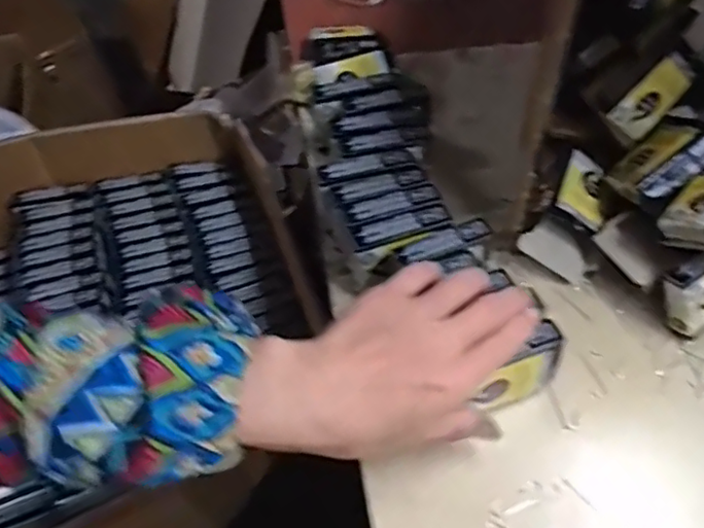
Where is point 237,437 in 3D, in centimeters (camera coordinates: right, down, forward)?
(-5.1, 8.0, 29.4)

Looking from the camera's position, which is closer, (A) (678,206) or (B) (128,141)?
(A) (678,206)

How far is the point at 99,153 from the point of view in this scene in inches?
26.64

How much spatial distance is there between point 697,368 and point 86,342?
1.223 feet

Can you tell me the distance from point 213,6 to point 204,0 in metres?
0.02

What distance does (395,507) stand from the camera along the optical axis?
1.147 feet

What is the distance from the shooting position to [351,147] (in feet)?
1.54

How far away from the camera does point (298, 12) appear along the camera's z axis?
70.3cm

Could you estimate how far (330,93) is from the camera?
50.5cm

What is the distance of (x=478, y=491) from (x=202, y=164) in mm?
481

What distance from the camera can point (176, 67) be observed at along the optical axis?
1.23 m

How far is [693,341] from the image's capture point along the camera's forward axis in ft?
1.34

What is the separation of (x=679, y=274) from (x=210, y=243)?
436mm

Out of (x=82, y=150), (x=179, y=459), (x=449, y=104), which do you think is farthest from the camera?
(x=82, y=150)

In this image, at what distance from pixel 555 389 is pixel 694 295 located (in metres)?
0.11

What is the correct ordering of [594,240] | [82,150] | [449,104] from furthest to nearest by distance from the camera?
1. [82,150]
2. [449,104]
3. [594,240]

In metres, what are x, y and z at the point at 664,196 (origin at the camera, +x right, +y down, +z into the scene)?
(0.222, -0.048, 0.412)

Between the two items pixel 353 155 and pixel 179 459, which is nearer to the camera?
pixel 179 459

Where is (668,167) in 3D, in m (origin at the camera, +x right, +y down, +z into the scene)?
(0.224, -0.068, 0.410)

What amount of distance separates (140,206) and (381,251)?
1.173ft

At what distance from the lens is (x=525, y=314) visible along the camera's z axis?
35.3 centimetres

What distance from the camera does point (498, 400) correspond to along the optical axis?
37.9 cm
